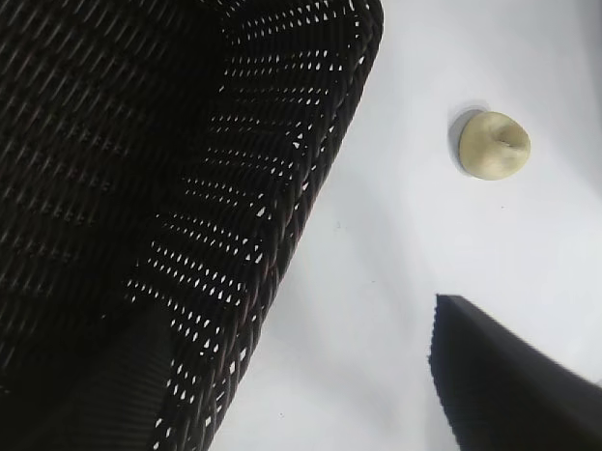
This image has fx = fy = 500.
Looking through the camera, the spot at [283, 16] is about 11.7 in away.
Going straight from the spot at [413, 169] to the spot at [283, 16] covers 6.7 in.
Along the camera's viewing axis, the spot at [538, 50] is 18.6 in out.
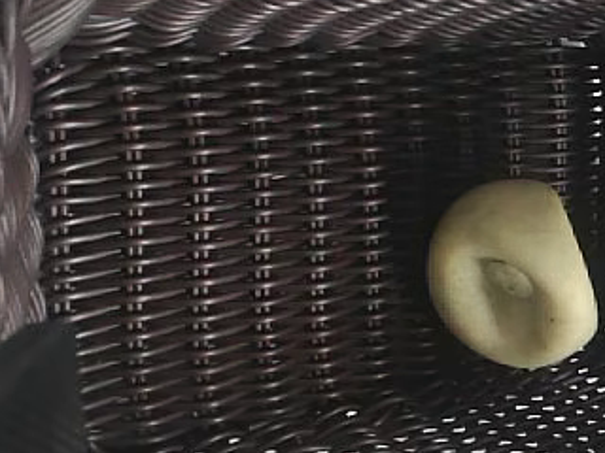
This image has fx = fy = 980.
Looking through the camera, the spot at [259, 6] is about 9.5 in away.
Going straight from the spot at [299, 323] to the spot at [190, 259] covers 1.7 in.
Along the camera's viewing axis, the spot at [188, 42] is 10.9 in out.
